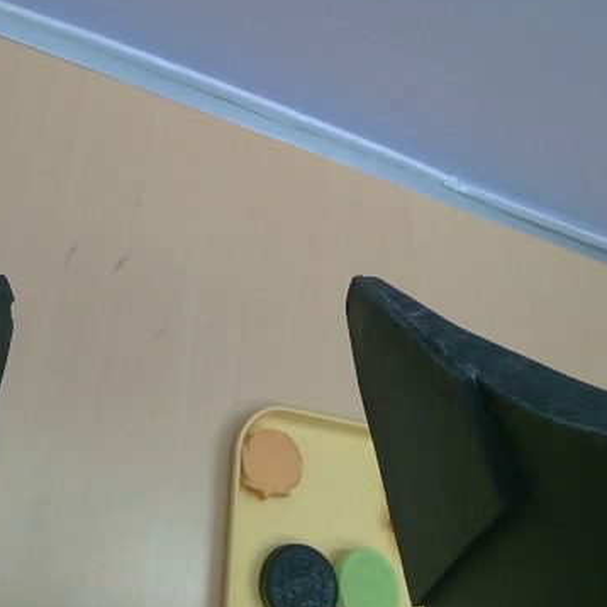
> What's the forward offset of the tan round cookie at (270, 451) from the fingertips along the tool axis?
The axial distance from the jaws to the tan round cookie at (270, 451) is 2.7 inches.
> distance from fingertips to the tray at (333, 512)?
The tray at (333, 512) is located 13.5 inches from the end effector's fingertips.
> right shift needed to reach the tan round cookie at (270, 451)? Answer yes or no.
yes
